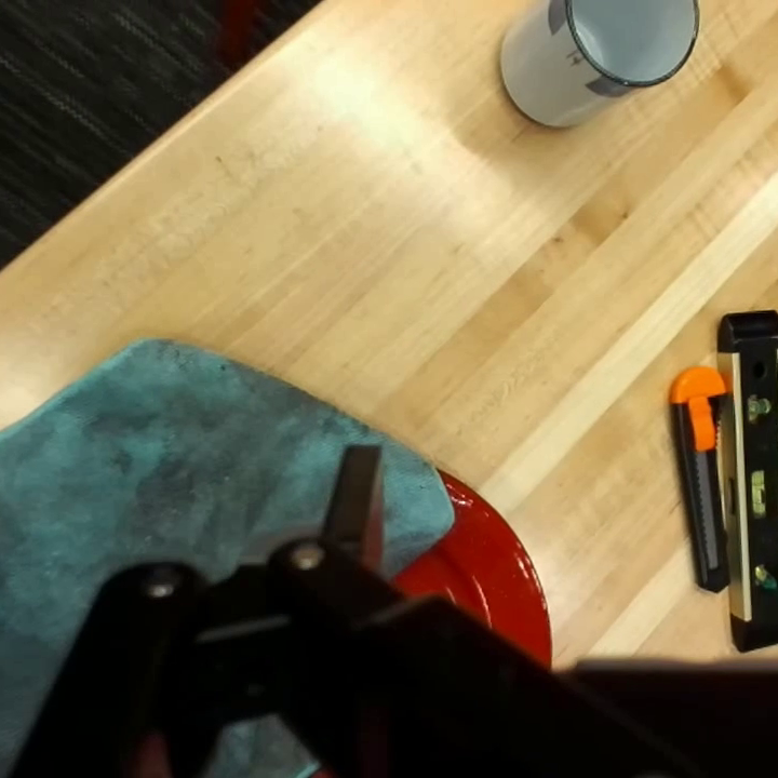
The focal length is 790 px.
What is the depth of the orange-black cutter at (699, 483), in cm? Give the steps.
True size ≈ 14.4 cm
Edge pixels: (697, 367), (701, 587)
Apparent size = √((701 - 697)² + (587 - 367)²) = 220 px
Distance = focal length × true size / apparent size = 790 × 14.4 / 220 = 51.7 cm
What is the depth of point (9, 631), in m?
0.363
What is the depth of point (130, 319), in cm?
40.9
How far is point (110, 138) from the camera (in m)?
1.294
